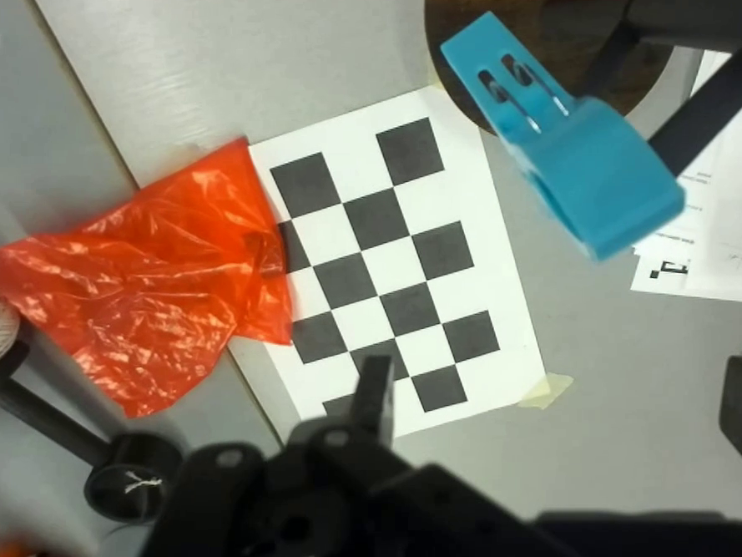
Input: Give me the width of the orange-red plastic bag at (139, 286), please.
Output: 18.3 centimeters
